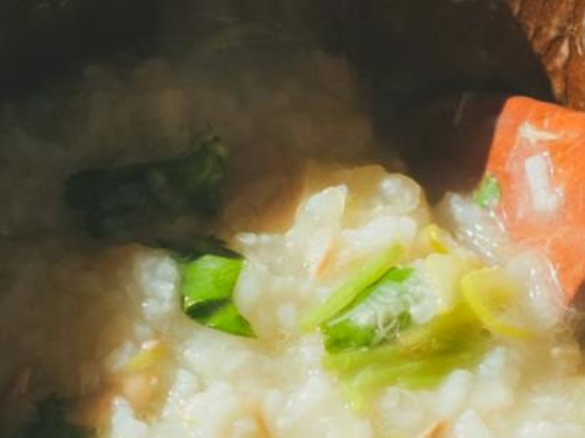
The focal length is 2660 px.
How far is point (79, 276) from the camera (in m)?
0.52
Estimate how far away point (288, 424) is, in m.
0.50
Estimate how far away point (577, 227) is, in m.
0.50
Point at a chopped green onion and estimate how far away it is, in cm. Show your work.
Location: (413, 358)
Edges: (340, 380), (488, 337)
Apparent span = sqrt((488 - 340)^2 + (380 - 337)^2) = 154 px
True span ≈ 2.9 cm
Depth = focal length * true span / apparent span = 2660 * 2.9 / 154 = 50.1 cm
